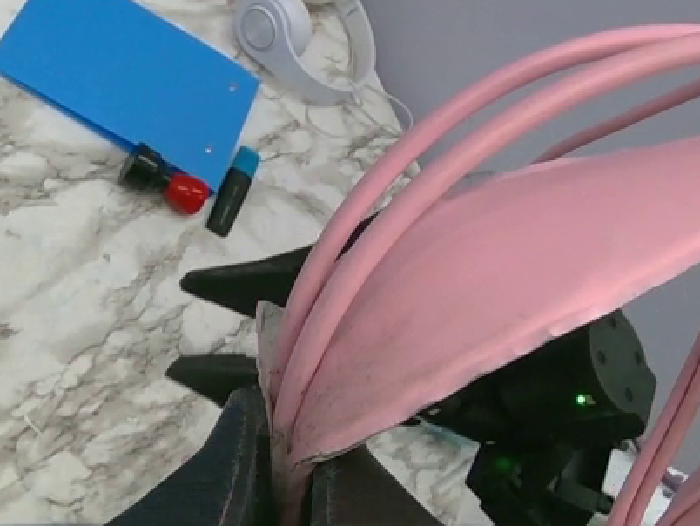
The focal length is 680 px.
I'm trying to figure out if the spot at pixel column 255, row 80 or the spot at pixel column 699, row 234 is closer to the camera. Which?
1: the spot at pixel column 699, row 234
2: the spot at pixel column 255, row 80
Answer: 1
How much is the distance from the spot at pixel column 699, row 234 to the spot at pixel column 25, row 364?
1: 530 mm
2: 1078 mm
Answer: 1
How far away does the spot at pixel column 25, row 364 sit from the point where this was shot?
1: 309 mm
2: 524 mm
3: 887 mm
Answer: 2
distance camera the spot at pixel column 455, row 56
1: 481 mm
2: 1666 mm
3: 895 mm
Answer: 3
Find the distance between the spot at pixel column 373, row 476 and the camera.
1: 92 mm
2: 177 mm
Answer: 1
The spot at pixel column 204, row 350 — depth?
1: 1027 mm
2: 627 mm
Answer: 2
